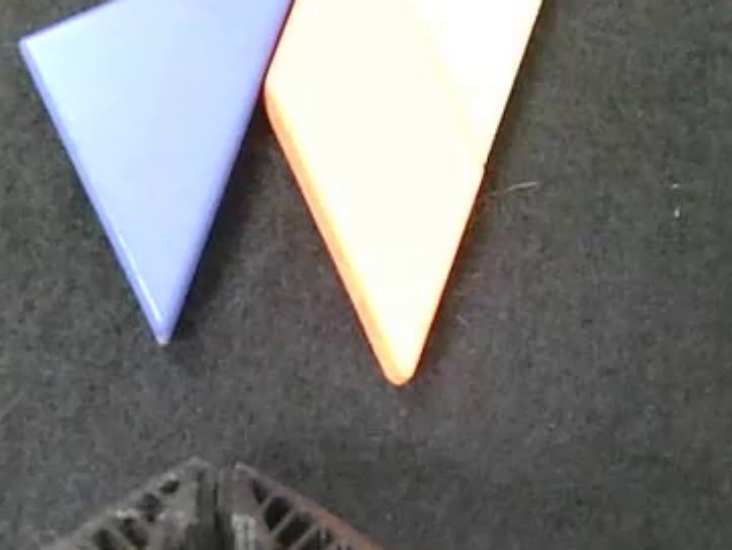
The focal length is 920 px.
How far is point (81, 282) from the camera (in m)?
0.136
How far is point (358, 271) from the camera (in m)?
0.133
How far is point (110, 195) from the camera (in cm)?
12.7
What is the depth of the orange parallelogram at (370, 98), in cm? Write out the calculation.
Actual size ≈ 3.4 cm
Opposite edges: (272, 65), (493, 140)
Apparent size = √((493 − 272)² + (140 − 65)²) = 233 px
Distance = focal length × actual size ÷ apparent size = 920 × 3.4 ÷ 233 = 13.4 cm
